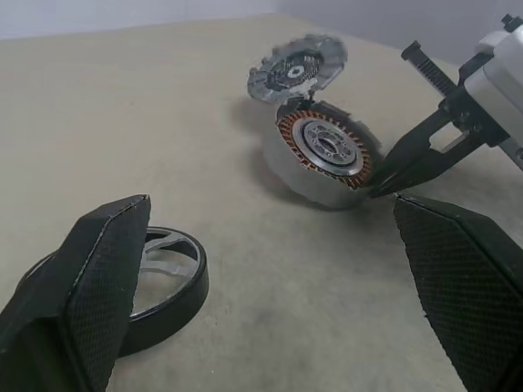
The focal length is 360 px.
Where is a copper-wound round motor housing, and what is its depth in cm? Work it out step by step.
Location: (323, 152)
Edges: (269, 127), (368, 176)
Apparent span = √((368 - 269)² + (176 - 127)²) = 110 px
True span ≈ 7.5 cm
Depth = focal length · true span / apparent span = 360 · 7.5 / 110 = 24.5 cm
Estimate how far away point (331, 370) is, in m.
0.145
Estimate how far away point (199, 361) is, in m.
0.146
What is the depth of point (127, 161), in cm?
26.8
